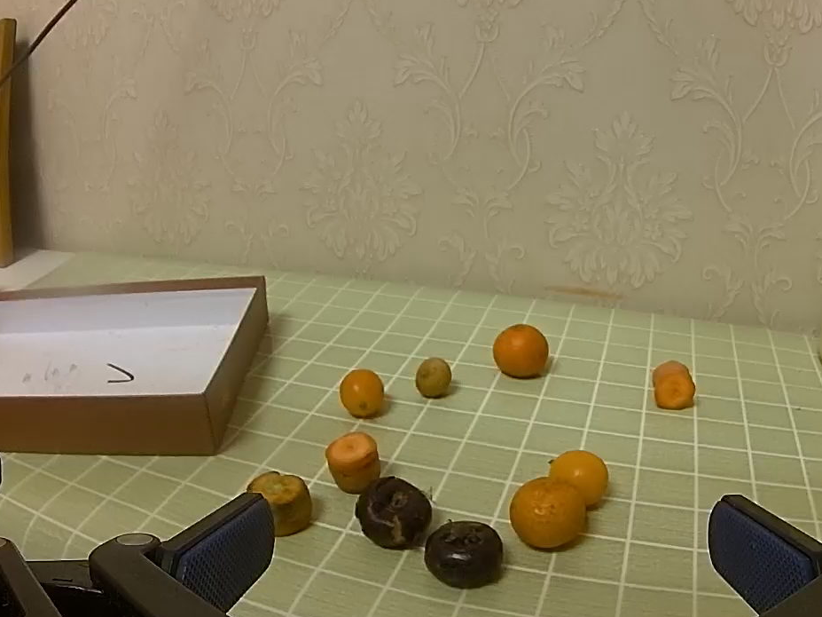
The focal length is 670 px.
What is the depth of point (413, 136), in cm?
64.0
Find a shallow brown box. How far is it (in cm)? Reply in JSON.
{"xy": [127, 369], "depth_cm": 50.0}
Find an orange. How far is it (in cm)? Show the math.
Location: (545, 510)
Edge pixels: (509, 512), (585, 512)
Apparent size = 585 - 509 = 76 px
True size ≈ 4.0 cm
Distance from the camera = focal length * true size / apparent size = 670 * 4.0 / 76 = 35.3 cm
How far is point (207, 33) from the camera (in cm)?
63.7
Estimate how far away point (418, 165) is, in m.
0.651
